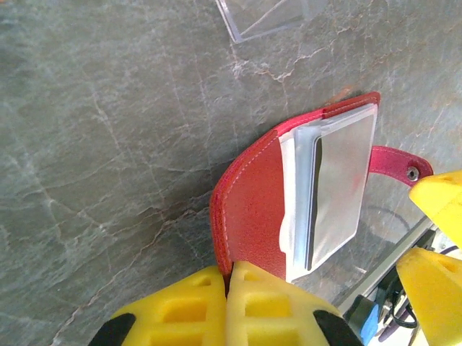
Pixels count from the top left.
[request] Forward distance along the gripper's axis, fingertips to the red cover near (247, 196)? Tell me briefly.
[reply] 3.0 centimetres.
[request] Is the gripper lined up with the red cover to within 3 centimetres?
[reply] yes
